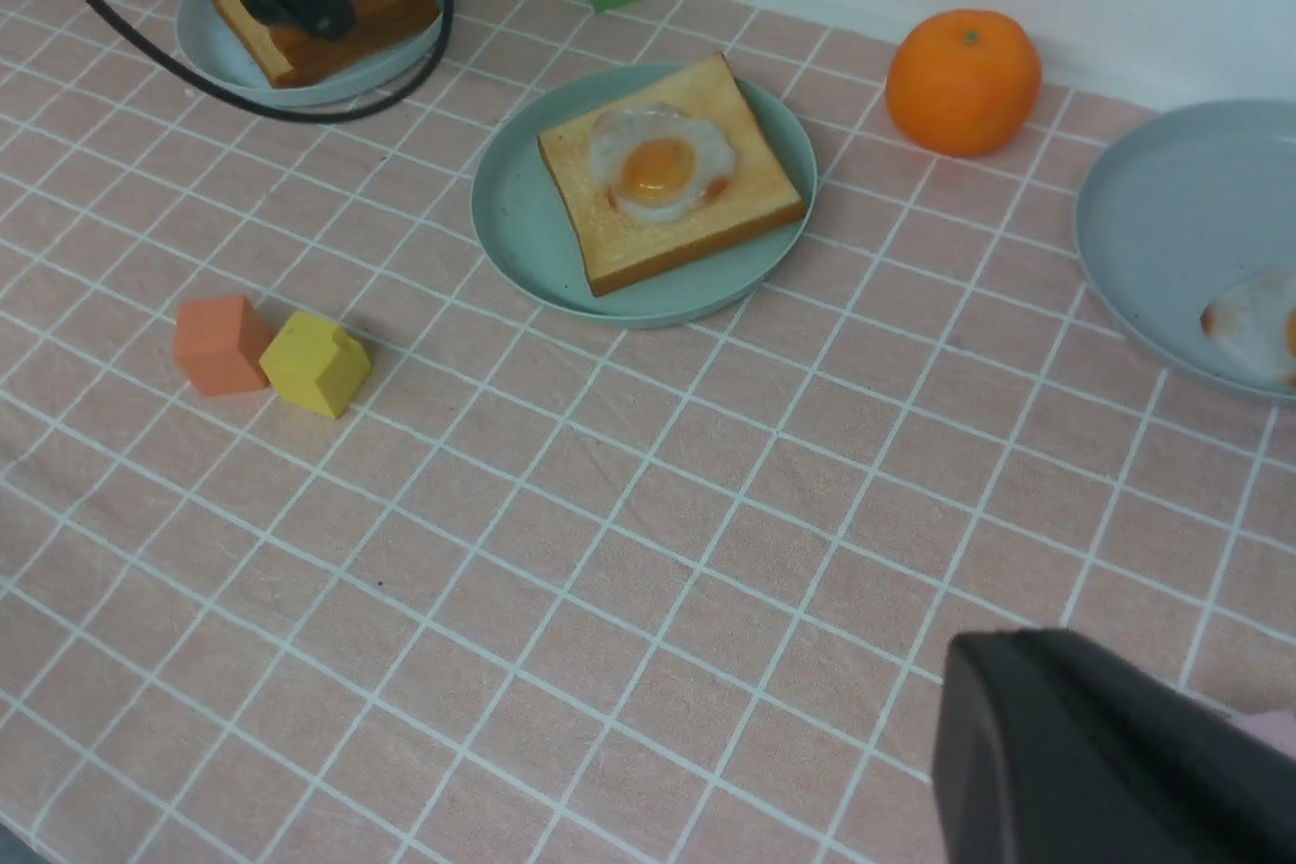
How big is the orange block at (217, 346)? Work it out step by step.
Real size ≈ 4.7 cm
Endpoints: (173, 352), (270, 340)
Size in pixels = √((270 - 173)² + (352 - 340)²) = 98 px
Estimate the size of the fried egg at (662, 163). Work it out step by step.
Real size ≈ 7.7 cm
Endpoints: (589, 163), (735, 163)
Size in pixels = 735 - 589 = 146 px
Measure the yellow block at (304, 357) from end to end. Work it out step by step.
Real size ≈ 4.6 cm
Endpoints: (275, 338), (356, 391)
Size in pixels = √((356 - 275)² + (391 - 338)²) = 97 px
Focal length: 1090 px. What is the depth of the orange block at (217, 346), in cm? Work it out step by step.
Distance from the camera = focal length · real size / size in pixels = 1090 · 4.7 / 98 = 52.3 cm
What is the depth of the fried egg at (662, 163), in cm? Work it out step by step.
Distance from the camera = focal length · real size / size in pixels = 1090 · 7.7 / 146 = 57.5 cm
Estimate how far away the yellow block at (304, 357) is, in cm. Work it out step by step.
Distance from the camera = focal length · real size / size in pixels = 1090 · 4.6 / 97 = 51.7 cm
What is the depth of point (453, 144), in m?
0.655
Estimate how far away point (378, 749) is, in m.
0.462
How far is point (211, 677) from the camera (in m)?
0.491
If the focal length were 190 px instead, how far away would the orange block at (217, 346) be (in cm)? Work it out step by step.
Distance from the camera = focal length · real size / size in pixels = 190 · 4.7 / 98 = 9.1 cm
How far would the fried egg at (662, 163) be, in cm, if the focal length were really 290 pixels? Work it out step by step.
Distance from the camera = focal length · real size / size in pixels = 290 · 7.7 / 146 = 15.3 cm
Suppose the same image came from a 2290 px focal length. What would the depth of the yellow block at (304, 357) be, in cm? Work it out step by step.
Distance from the camera = focal length · real size / size in pixels = 2290 · 4.6 / 97 = 108.6 cm
